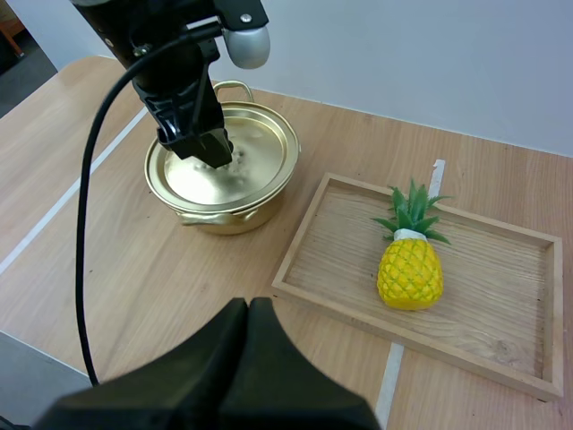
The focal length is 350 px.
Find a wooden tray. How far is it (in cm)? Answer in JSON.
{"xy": [494, 326], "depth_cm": 32.5}
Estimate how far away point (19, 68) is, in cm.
159.6
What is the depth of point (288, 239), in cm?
39.9
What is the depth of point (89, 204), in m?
0.45
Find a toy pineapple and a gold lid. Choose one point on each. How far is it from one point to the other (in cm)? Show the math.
Toy pineapple: at (410, 279), depth ≈ 29.6 cm
Gold lid: at (190, 185), depth ≈ 36.1 cm
Offset across the image ≈ 22.4 cm
Depth offset = 36.1 - 29.6 = 6.5 cm
Straight-line distance = √(offset across the image² + depth offset²) = √(22.4² + 6.5²) = 23.3 cm
